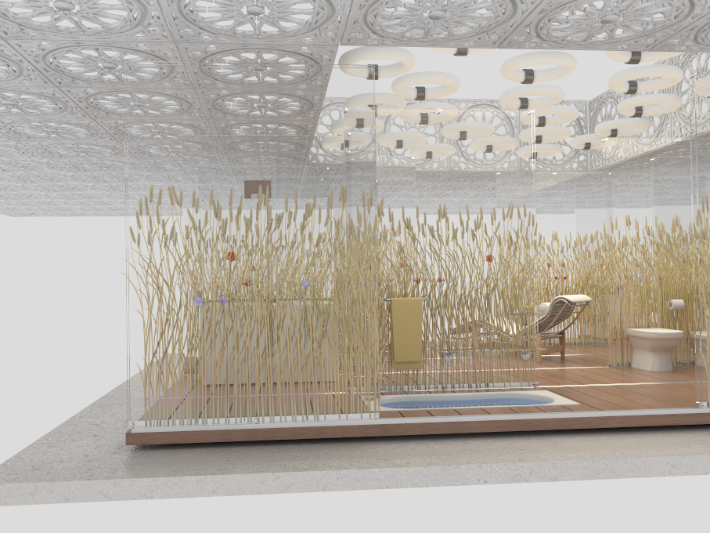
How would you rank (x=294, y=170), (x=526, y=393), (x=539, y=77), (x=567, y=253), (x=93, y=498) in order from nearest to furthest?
(x=93, y=498) < (x=294, y=170) < (x=526, y=393) < (x=539, y=77) < (x=567, y=253)

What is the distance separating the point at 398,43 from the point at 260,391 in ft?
9.07

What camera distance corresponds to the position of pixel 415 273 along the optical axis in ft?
21.0

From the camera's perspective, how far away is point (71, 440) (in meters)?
5.27

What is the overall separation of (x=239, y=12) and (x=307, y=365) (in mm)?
2468

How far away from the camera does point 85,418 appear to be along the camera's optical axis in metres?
6.13

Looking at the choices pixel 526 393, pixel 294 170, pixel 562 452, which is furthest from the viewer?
pixel 526 393

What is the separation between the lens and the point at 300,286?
5034 mm

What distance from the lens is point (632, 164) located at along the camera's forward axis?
799 cm

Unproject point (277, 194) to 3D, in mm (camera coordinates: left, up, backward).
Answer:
(562, 519, -5028)

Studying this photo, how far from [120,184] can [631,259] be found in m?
8.67

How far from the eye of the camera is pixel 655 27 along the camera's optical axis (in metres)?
5.00

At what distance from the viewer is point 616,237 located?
7948 millimetres

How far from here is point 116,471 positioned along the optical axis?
4381 mm

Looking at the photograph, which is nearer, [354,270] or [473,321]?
[354,270]

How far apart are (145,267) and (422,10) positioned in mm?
2593

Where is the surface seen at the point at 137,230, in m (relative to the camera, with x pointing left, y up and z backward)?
(1.55, 0.26, -4.91)

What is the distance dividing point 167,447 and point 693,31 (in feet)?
16.0

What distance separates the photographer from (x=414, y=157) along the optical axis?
6425mm

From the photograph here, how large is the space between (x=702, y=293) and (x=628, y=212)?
9.02ft

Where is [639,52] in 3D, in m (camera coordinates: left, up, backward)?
(-2.59, 1.96, -6.40)

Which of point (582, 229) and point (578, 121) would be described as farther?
point (578, 121)

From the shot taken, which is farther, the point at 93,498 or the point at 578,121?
the point at 578,121
